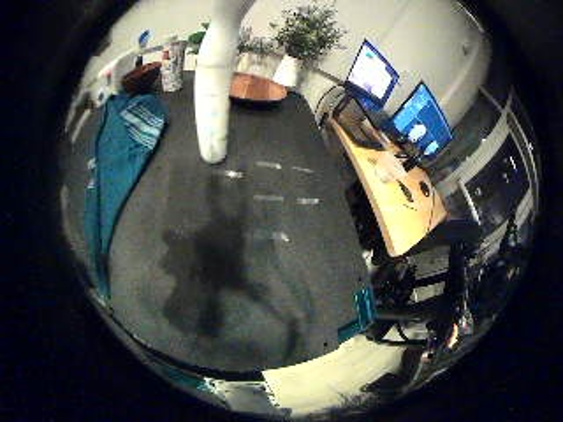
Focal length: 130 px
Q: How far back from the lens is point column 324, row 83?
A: Looks like 60.9 centimetres.
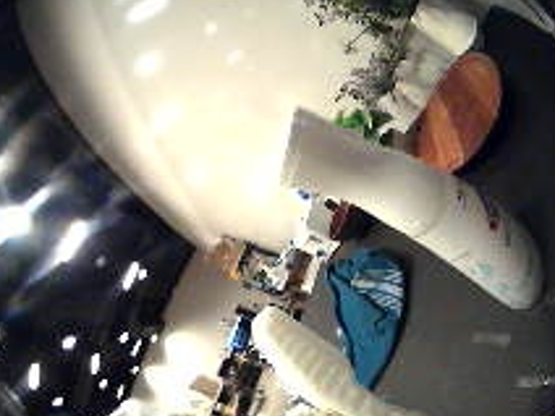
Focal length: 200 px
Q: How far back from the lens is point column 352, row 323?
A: Looks like 36.9 centimetres.
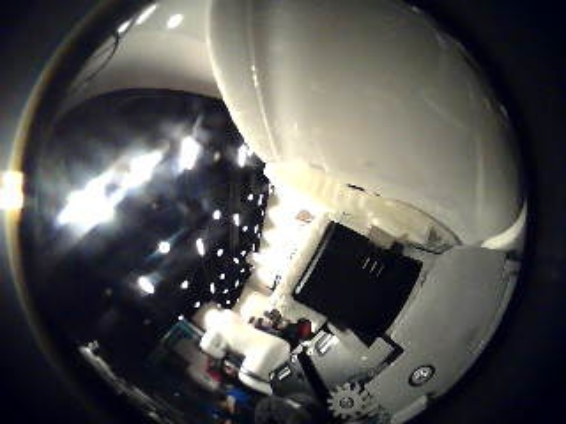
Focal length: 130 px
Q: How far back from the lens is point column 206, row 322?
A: Looks like 344.0 centimetres.
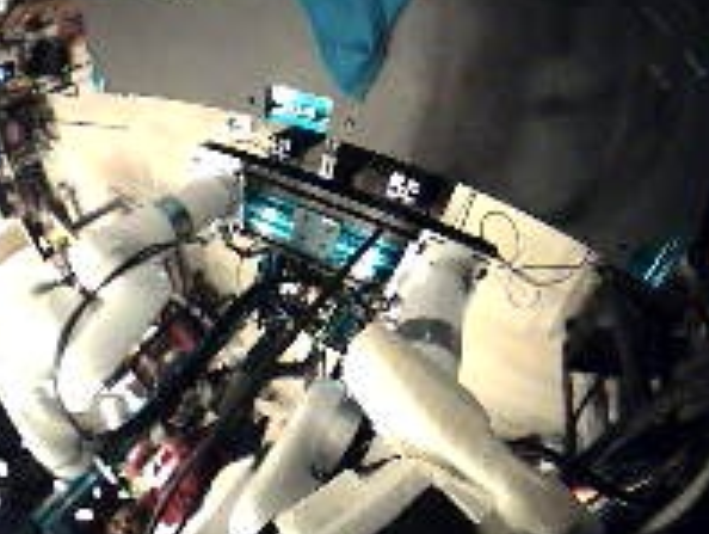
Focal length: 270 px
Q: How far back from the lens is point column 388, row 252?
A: Looks like 47.3 centimetres.
